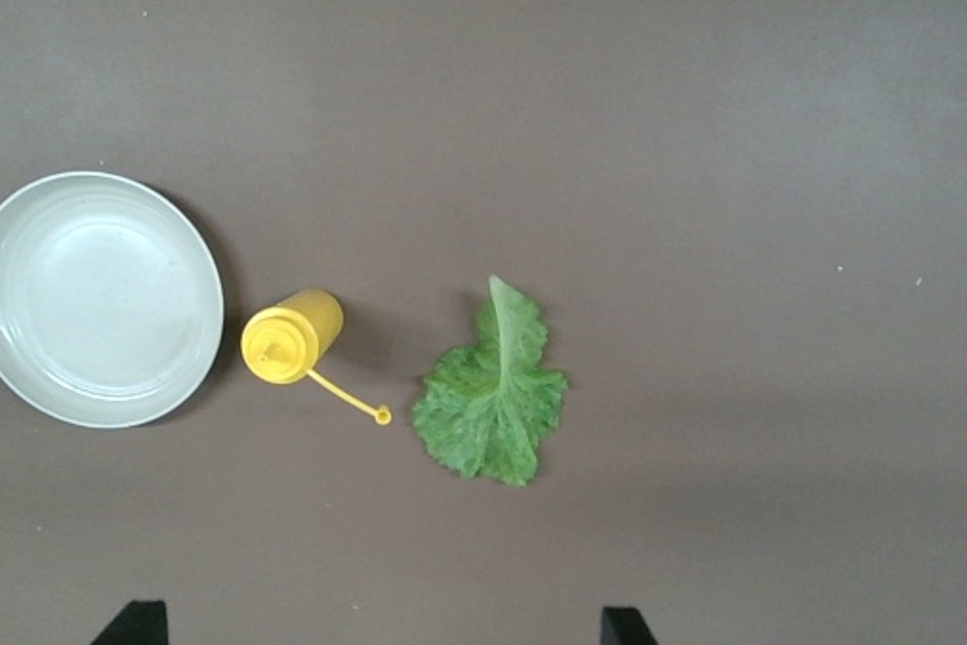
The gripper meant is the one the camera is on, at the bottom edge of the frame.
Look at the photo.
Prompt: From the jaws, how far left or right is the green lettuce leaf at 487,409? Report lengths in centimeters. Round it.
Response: 5 cm to the right

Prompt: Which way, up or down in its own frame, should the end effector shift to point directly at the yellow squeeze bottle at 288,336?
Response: up

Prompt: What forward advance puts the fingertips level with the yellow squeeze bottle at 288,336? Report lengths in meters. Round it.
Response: 0.28 m

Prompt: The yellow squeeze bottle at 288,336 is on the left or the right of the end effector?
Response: left

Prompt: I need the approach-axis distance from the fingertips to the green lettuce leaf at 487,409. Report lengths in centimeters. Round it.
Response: 42 cm

